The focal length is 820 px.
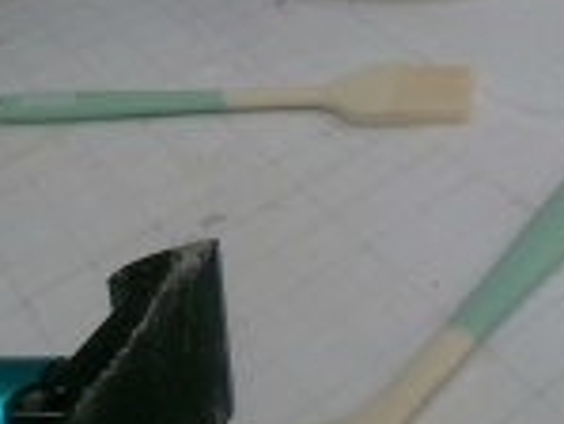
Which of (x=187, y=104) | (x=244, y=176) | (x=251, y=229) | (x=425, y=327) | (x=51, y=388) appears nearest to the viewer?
(x=51, y=388)

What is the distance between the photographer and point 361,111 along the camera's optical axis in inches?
11.97

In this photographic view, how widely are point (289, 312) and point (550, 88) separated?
0.135 metres

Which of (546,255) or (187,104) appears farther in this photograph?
(187,104)

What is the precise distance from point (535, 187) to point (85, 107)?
18.2 cm

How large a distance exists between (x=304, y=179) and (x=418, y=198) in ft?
0.140

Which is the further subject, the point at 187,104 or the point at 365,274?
the point at 187,104

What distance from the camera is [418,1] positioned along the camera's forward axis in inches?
14.39

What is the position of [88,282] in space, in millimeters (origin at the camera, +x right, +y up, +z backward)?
(-61, -23, -278)

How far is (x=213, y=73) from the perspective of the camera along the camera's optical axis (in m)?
0.357

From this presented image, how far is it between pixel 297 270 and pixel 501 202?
70 mm

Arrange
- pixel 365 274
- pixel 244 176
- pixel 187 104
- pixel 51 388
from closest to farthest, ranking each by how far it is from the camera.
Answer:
pixel 51 388, pixel 365 274, pixel 244 176, pixel 187 104

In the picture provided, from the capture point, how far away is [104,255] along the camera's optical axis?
11.29 inches

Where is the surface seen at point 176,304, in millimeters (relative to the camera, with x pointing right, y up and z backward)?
(-11, -10, -93)

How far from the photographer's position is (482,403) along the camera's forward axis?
209 mm

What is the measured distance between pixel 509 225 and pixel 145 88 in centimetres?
17.2

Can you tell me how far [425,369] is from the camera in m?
0.218

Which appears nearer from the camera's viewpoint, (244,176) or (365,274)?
(365,274)

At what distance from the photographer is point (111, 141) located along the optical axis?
33.5cm

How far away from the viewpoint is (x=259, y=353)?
0.786ft

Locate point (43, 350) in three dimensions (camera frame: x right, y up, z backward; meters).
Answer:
(-0.070, -0.042, -0.261)

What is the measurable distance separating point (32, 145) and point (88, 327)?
108mm

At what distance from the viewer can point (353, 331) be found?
23.7cm
